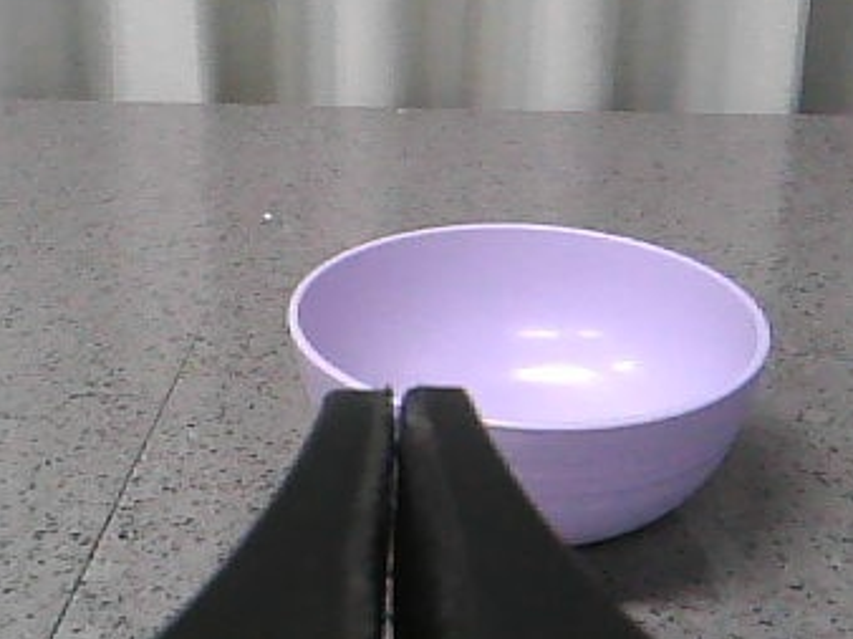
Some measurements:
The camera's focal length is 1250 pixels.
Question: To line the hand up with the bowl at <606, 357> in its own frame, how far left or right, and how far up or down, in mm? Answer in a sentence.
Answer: The alignment correction needed for the bowl at <606, 357> in the end effector's frame is 68 mm to the right and 127 mm down.

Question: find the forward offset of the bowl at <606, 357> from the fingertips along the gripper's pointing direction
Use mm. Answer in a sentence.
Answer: The bowl at <606, 357> lies ahead of the gripper tips, along the gripper axis, by 246 mm.

